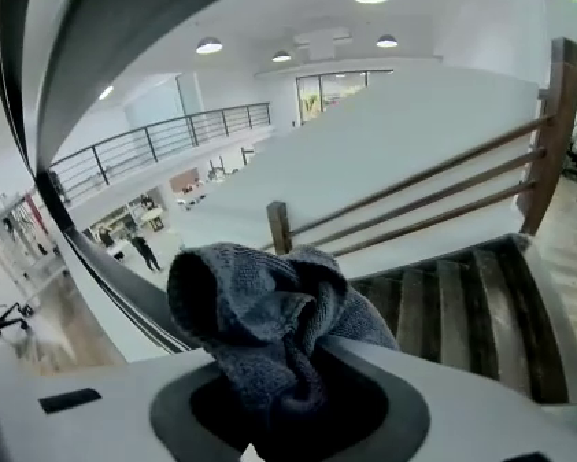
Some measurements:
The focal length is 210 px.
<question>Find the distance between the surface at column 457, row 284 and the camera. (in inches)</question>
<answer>42.5 in</answer>
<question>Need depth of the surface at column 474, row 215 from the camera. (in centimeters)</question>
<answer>109.3 cm</answer>
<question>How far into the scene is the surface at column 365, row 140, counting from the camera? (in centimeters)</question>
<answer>129.7 cm</answer>
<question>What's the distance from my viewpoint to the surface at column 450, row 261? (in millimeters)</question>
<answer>1257 mm</answer>
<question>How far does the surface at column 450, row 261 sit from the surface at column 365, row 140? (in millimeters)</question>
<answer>1064 mm</answer>
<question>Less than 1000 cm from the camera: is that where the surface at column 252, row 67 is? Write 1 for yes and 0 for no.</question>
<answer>1</answer>
